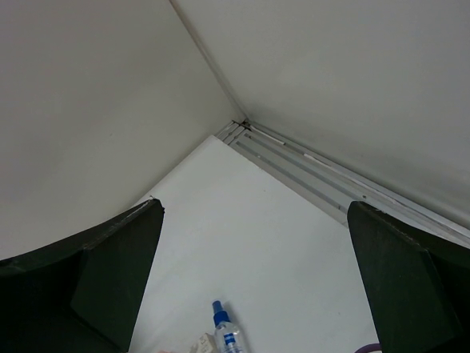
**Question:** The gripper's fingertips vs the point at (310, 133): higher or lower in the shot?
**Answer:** Lower.

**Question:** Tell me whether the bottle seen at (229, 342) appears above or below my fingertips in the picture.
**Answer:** Below.

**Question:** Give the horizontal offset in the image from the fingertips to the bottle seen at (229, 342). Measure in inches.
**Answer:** Left: 1.2in.

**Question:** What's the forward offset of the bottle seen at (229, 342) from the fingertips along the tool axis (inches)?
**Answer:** 0.5in.

